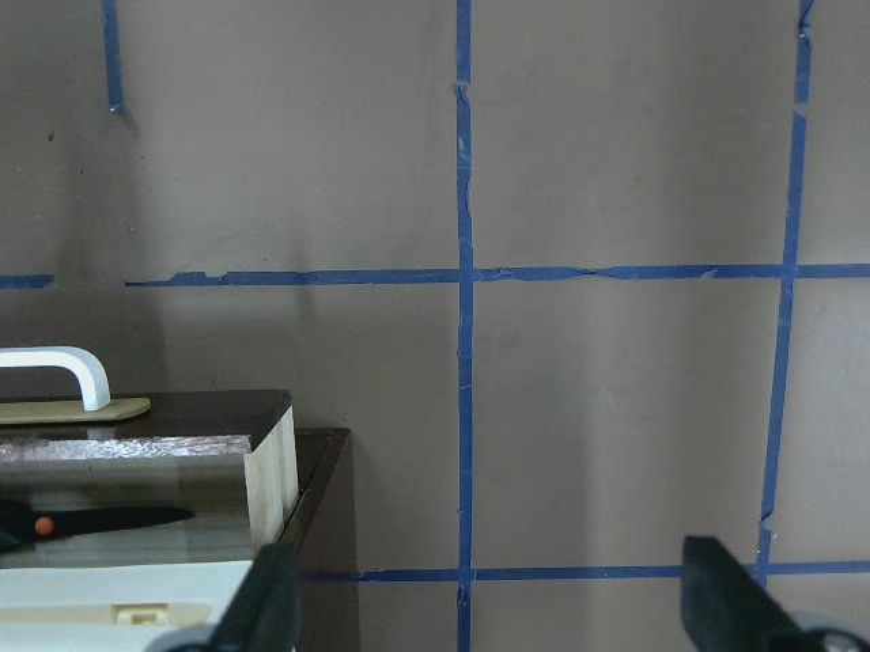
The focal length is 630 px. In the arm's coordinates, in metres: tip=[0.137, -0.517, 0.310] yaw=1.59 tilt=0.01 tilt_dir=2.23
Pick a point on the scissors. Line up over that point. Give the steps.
Scissors: pixel (25, 526)
Where the gripper would land: (452, 358)
Error right in the image ≈ -0.244 m
Error up in the image ≈ -0.069 m
Image right, in the arm's axes = (cos(yaw), sin(yaw)) = (cos(1.59), sin(1.59)) = (-0.019, 1.000)
Image up, in the arm's axes = (-sin(yaw), cos(yaw)) = (-1.000, -0.019)
Move = error right × image right + error up × image up = -0.244 × (-0.019, 1.000) + (-0.069) × (-1.000, -0.019) = (0.074, -0.243) m
New position = tip + move = (0.137, -0.517) + (0.074, -0.243) = (0.211, -0.760) m
Distance to move = √(0.074² + (-0.243)²) = 0.254 m
Lined up already (within 0.02 m)? 0.254 ≥ 0.02, so no
